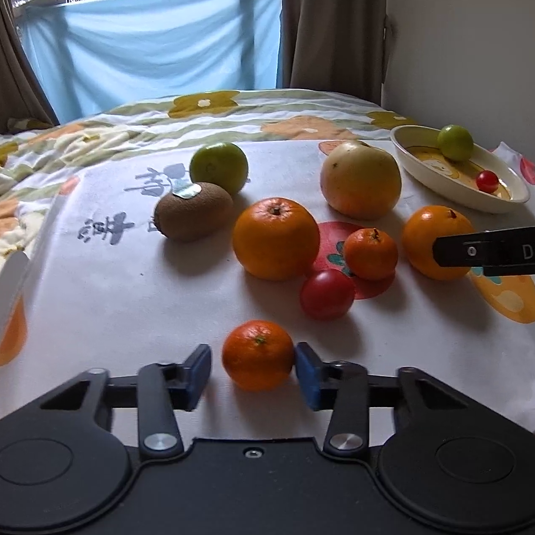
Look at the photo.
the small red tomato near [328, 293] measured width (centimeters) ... 3.3
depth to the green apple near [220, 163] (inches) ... 9.9
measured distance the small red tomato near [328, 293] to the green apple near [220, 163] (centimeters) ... 14.8
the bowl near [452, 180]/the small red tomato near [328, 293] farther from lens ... bowl
